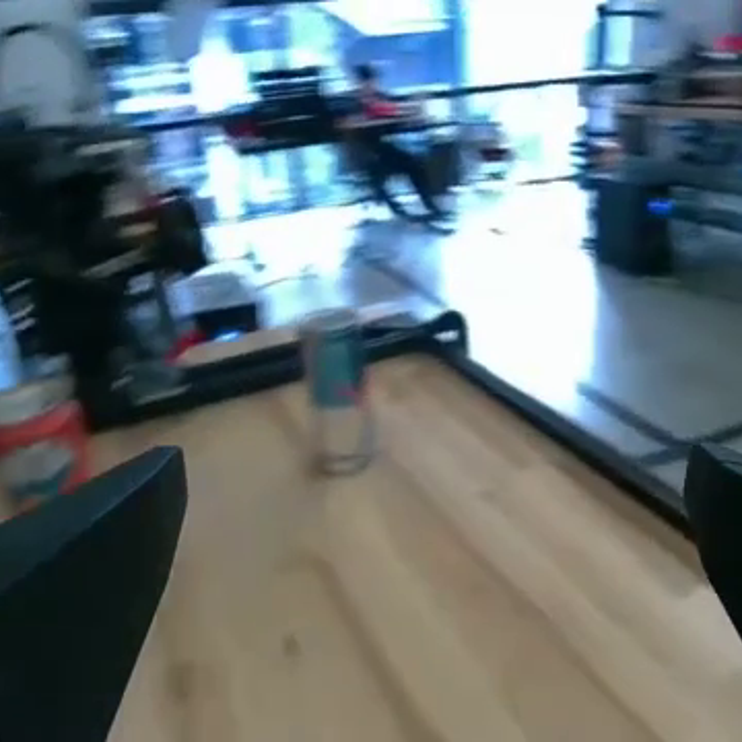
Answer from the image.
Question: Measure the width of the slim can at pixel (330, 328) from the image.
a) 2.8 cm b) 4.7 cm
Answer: b

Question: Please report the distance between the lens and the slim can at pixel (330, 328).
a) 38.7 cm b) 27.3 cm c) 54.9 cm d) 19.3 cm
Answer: c

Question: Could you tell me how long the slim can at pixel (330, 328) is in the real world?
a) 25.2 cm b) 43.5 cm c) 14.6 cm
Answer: c

